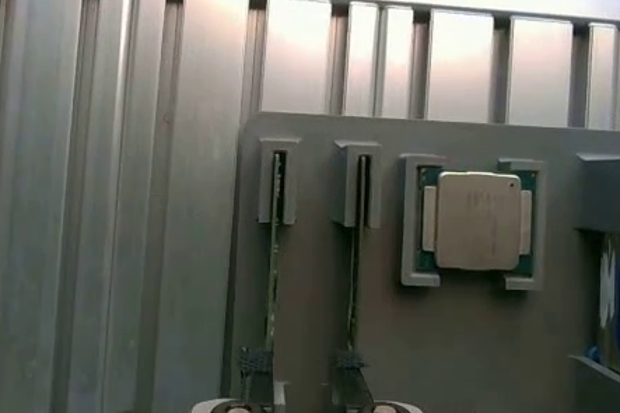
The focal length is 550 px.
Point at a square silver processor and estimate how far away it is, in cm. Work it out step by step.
Location: (480, 203)
Endpoints: (478, 172), (478, 269)
Apparent span = 269 - 172 = 97 px
Physical span ≈ 4.3 cm
Depth = focal length × physical span / apparent span = 550 × 4.3 / 97 = 24.4 cm
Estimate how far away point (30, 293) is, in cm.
25.6
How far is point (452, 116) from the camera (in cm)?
26.5
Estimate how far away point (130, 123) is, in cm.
26.1
